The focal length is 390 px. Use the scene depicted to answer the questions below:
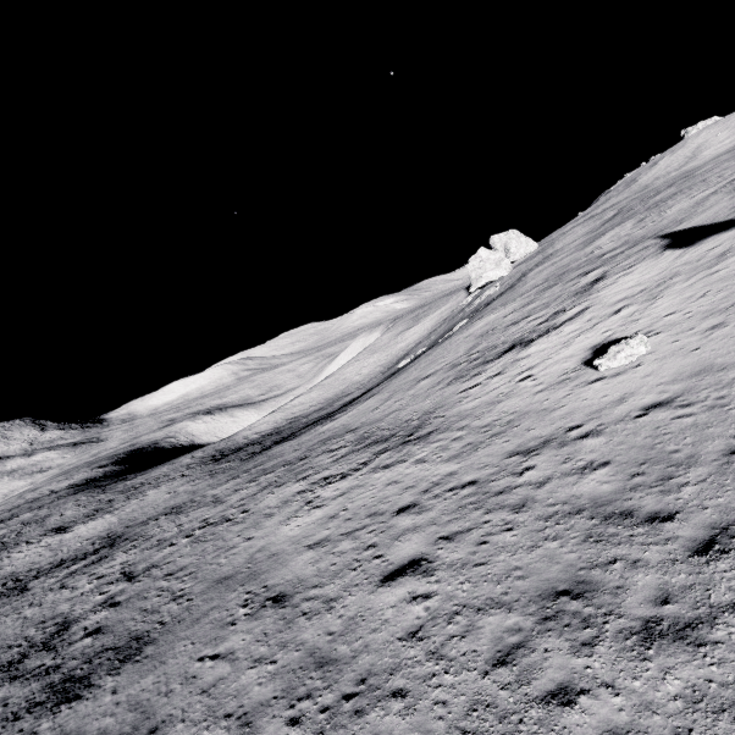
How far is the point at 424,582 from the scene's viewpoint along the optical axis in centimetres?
967

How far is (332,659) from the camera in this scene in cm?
886

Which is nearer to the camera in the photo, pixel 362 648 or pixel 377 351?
pixel 362 648

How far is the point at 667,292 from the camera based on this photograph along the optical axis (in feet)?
57.5

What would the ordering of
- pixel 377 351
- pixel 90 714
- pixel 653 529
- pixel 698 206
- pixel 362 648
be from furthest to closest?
pixel 377 351
pixel 698 206
pixel 90 714
pixel 362 648
pixel 653 529

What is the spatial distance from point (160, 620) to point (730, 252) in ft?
93.0

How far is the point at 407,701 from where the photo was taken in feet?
23.2

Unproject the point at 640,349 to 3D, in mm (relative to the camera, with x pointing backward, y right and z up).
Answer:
(-13986, 9873, 622)

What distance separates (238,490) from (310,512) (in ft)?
43.5

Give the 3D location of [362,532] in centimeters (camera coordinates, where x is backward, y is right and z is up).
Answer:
(-1355, -19, -578)

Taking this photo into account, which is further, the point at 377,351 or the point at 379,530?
the point at 377,351

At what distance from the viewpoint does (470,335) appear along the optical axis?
104 ft

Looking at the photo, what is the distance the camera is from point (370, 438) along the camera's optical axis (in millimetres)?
23159

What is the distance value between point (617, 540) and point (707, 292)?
1305 centimetres

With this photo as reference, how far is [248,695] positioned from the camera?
9.10 meters

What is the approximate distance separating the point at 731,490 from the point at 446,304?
71294 mm

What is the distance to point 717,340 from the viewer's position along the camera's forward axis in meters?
12.4

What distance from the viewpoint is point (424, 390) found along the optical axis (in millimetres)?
26084

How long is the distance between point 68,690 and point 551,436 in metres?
18.0

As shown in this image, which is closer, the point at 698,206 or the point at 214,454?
the point at 698,206

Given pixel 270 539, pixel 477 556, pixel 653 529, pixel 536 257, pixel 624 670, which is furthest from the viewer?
pixel 536 257

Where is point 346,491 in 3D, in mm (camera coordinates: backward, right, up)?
(-17755, -970, -5668)

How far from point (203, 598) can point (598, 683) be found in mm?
13837
